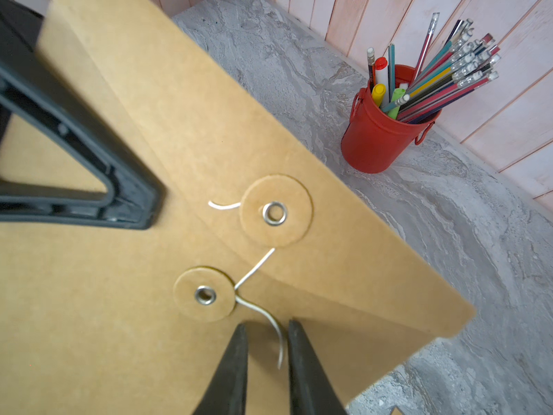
Measured from the camera, the surface at (11, 237) is 0.081 m away.
Measured point to point, the surface at (397, 162) and the surface at (332, 98) are 0.166 m apart.
Seen from the camera, the surface at (370, 226) lies at a depth of 0.086 m.
The range from the camera to the surface at (231, 250) is 0.084 m.
